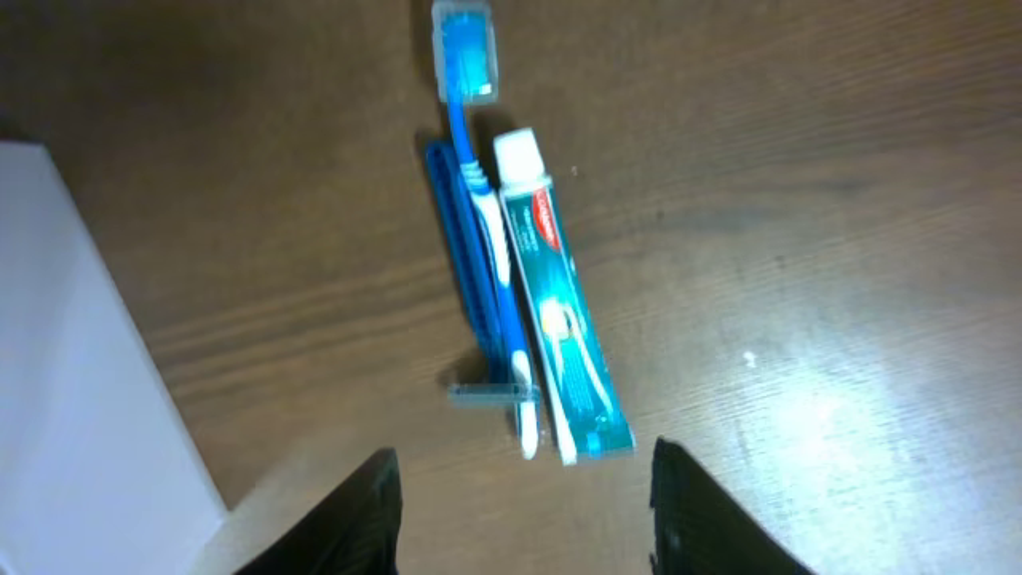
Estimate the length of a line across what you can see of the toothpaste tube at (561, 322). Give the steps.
Physical span ≈ 14.6 cm
Edges: (508, 134), (600, 457)
Span in the image = √((600 − 508)² + (457 − 134)²) = 336 px
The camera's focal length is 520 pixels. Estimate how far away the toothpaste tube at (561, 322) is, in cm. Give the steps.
Distance = focal length × physical span ÷ span in the image = 520 × 14.6 ÷ 336 = 22.6 cm
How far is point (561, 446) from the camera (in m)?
0.239
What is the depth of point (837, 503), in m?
0.249
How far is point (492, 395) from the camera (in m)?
0.227
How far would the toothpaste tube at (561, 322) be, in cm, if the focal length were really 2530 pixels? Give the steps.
Distance = focal length × physical span ÷ span in the image = 2530 × 14.6 ÷ 336 = 109.9 cm
